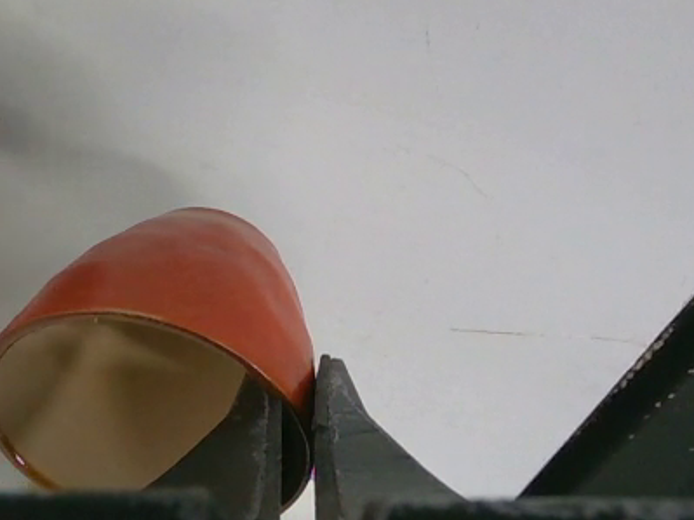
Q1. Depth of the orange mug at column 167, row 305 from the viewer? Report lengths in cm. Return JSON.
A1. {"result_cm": 11.8}

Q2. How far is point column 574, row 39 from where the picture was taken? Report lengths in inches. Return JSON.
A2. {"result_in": 8.1}

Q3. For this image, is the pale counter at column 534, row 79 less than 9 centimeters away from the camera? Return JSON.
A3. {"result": false}

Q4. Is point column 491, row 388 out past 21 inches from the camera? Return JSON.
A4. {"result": false}

